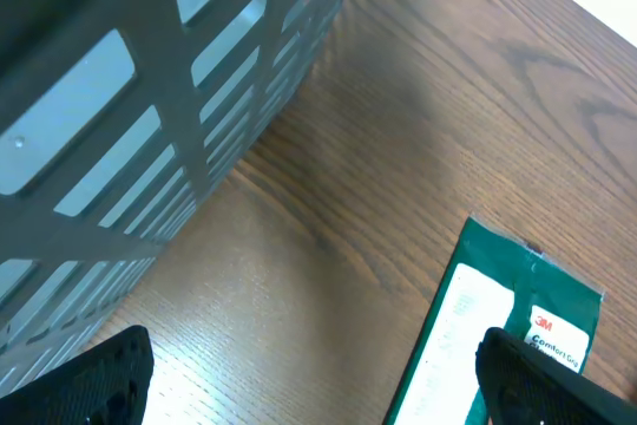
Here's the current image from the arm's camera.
What is the projected distance from the fingertips to the green pack at <504, 289> along the approach direction? -> Along the gripper's pointing direction, the green pack at <504, 289> lies ahead of the fingertips by 174 mm.
Do I correct left or right to get aligned with the green pack at <504, 289>? -> With the gripper as reference, the green pack at <504, 289> sits to the right.
